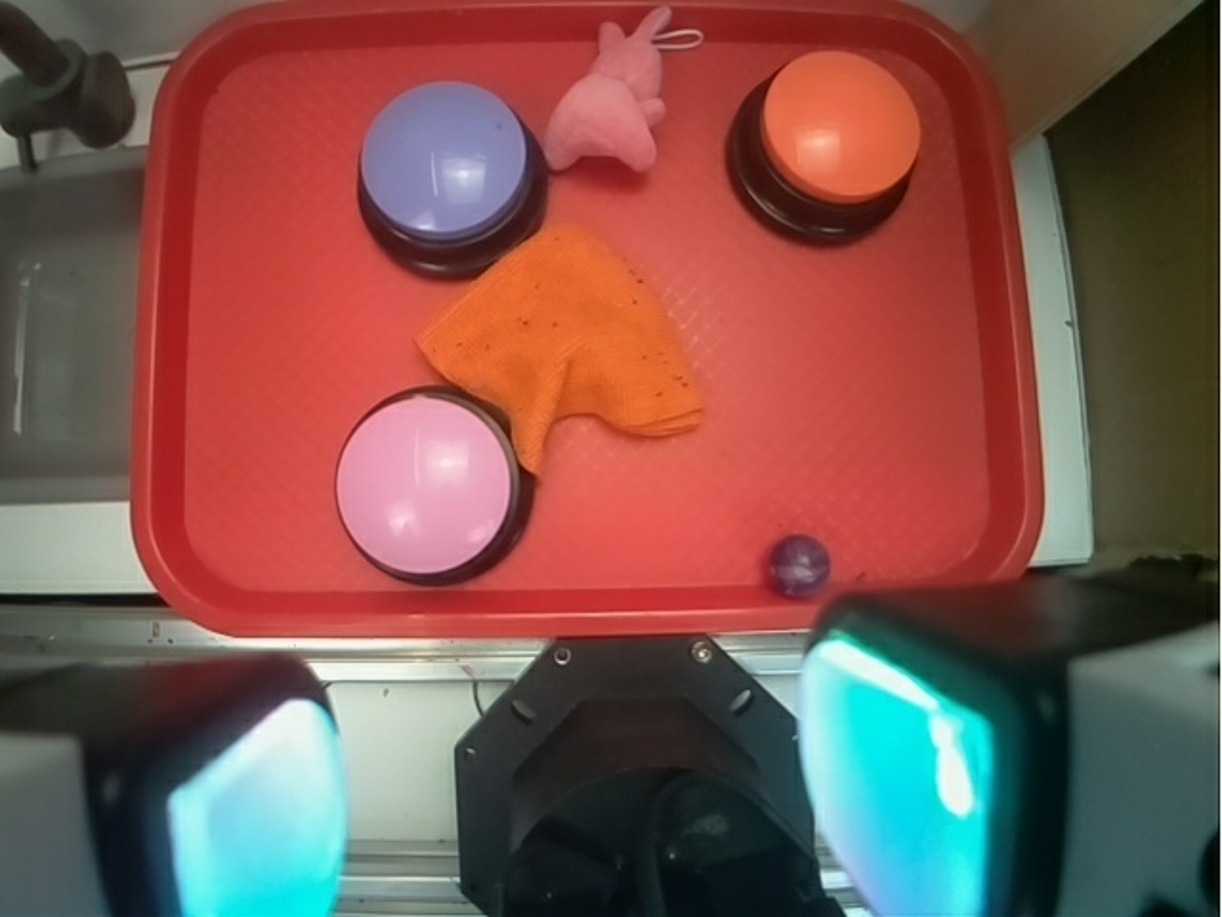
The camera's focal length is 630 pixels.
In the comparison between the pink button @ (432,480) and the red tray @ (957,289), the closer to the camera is the pink button.
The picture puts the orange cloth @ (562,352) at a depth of 0.247 m.
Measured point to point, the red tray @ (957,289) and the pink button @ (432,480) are 0.259 m apart.
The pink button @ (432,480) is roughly 0.073 m across.
